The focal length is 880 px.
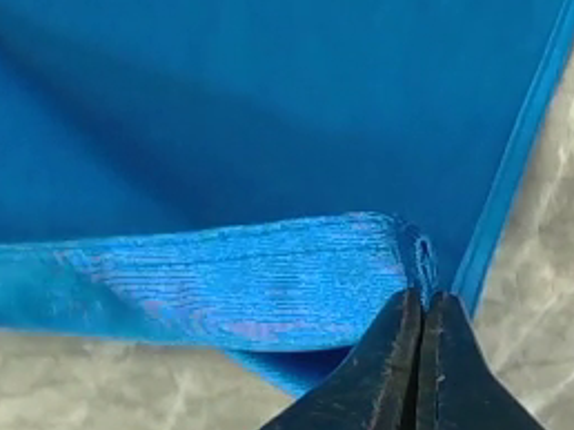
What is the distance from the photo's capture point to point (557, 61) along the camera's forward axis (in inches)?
12.25

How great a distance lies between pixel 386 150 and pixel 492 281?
0.061m

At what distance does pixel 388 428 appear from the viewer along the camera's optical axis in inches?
3.47

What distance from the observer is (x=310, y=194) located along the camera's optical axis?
1.004ft

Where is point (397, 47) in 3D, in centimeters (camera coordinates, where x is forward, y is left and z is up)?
(31.2, -3.9, 6.0)

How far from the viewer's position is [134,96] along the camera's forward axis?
1.019ft

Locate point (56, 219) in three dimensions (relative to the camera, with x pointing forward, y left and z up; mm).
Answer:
(302, 73, -1)

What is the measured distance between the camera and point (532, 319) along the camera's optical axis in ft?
1.003

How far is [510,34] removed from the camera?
312 mm

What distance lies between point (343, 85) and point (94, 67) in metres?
0.084

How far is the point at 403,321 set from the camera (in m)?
0.127

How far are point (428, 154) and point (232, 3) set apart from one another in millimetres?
86

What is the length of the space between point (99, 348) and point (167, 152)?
0.070 meters

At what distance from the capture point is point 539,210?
308 mm
